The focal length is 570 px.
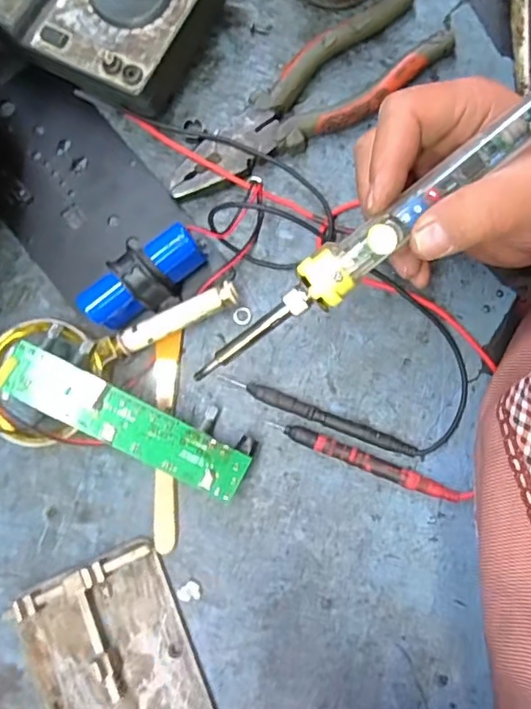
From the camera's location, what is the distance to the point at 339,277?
9.78 inches

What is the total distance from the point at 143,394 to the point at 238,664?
153mm

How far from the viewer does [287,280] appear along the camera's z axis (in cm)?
33.9

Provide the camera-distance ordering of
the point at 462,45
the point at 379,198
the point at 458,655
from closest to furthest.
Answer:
the point at 379,198
the point at 458,655
the point at 462,45

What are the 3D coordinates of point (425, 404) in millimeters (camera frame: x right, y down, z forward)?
(93, 28, 319)

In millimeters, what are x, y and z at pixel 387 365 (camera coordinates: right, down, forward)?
(72, 6, 326)

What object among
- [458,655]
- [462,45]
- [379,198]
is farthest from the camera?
[462,45]

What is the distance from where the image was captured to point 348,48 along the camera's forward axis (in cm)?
34.6

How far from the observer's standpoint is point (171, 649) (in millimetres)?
323

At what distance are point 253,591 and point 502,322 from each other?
206 millimetres

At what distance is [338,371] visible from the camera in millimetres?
329

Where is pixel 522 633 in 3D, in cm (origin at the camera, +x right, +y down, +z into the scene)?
(10.8, 11.5, 23.2)

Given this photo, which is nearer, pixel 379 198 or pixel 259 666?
pixel 379 198

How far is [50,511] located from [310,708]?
6.92 inches

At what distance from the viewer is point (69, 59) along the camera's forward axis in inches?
12.88

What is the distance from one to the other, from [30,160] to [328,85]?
0.620 feet

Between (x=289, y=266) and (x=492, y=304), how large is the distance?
123mm

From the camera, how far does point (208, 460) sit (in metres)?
0.312

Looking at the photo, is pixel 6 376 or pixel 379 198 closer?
pixel 379 198

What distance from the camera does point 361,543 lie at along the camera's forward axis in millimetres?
318

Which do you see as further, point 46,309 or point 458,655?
point 46,309

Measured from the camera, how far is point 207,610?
0.326 m
